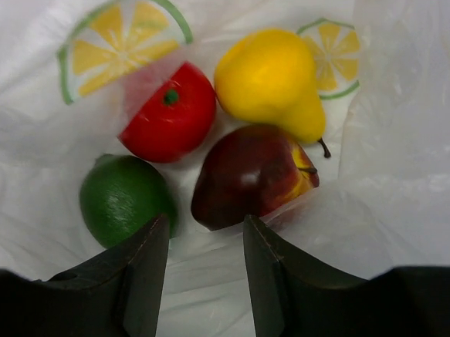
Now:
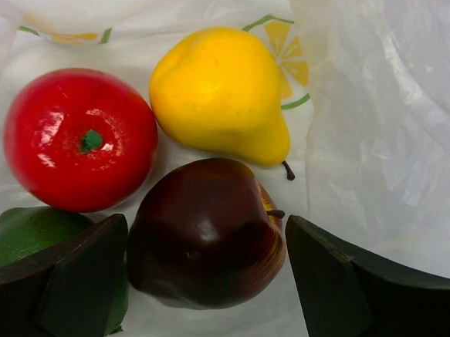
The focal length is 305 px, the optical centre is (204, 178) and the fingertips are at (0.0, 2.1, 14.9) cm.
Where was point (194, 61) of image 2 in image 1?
[246, 53]
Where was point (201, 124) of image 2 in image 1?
[247, 99]
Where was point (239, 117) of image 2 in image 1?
[277, 94]
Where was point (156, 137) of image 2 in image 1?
[216, 110]
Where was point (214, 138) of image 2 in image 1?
[258, 112]
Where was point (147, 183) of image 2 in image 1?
[206, 145]
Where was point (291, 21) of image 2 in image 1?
[341, 23]
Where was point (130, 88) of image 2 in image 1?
[200, 71]
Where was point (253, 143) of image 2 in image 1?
[291, 119]
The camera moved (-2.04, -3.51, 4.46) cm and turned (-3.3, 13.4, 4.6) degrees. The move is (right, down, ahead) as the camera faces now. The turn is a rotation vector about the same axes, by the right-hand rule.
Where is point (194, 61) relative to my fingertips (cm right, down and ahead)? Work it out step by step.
Same point in image 1: (246, 53)
Lens distortion: small
With the camera's turn undone = (246, 53) rotated by (3.3, -13.4, -4.6) degrees = (163, 32)
Disparity in x = 163 - 194 = -31 px
Pixels from centre = 163 - 204 = -41 px
Depth = (focal length * move right - pixels from centre * move ahead) / disparity = (305 * (-2.04) - (-41) * 4.46) / (-31) = (-622.2 - (-182.86)) / (-31) = -439.34 / (-31) = 14.2 cm
Right of the camera = (x - centre x) * depth / focal length = (194 - 204) * 14.2 / 305 = -0.5 cm
Down from the camera = (y - centre y) * depth / focal length = (61 - 178) * 14.2 / 305 = -5.4 cm
Offset = (right, down, depth) - fingertips = (-0.5, -5.4, 14.2) - (0.0, 2.1, 14.9) = (-0.5, -7.5, -0.7) cm
Is that point where the fingertips would close? no
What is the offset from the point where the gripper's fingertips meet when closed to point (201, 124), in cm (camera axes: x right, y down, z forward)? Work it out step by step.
Same point in image 1: (247, 99)
Lens distortion: small
With the camera's turn undone = (247, 99) rotated by (3.3, -13.4, -4.6) degrees = (168, 80)
Disparity in y = 80 - 124 = -44 px
Pixels from centre = 80 - 178 = -98 px
Depth = (focal length * move down - pixels from centre * move ahead) / disparity = (305 * (-3.51) - (-98) * 4.46) / (-44) = (-1070.55 - (-437.08)) / (-44) = -633.47 / (-44) = 14.4 cm
Right of the camera = (x - centre x) * depth / focal length = (201 - 204) * 14.4 / 305 = -0.1 cm
Down from the camera = (y - centre y) * depth / focal length = (124 - 178) * 14.4 / 305 = -2.5 cm
Offset = (right, down, depth) - fingertips = (-0.1, -2.5, 14.4) - (0.0, 2.1, 14.9) = (-0.1, -4.6, -0.5) cm
Is that point where the fingertips would close? no
